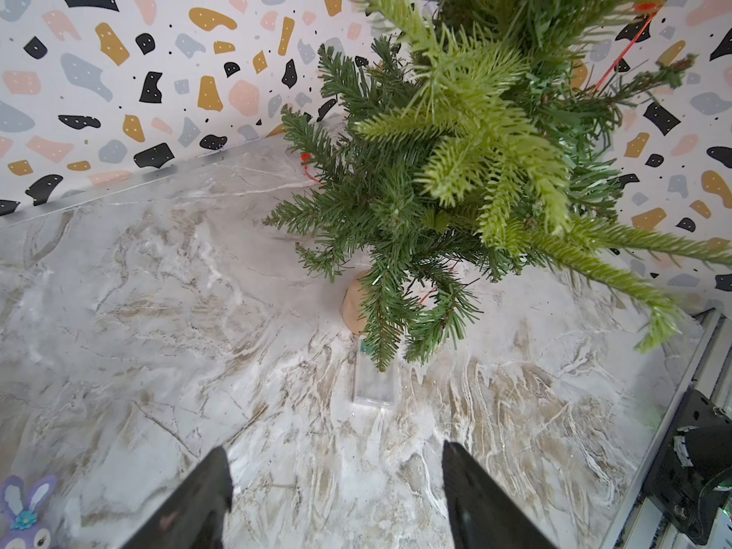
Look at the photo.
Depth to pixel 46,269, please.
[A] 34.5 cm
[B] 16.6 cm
A
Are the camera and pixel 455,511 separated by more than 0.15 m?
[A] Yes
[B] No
B
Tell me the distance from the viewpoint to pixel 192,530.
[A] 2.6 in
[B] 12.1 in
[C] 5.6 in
A
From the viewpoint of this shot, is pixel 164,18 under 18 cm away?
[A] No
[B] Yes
A
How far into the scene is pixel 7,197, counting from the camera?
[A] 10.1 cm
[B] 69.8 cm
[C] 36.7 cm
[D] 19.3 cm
C
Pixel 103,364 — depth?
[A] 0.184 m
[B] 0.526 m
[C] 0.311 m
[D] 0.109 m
C
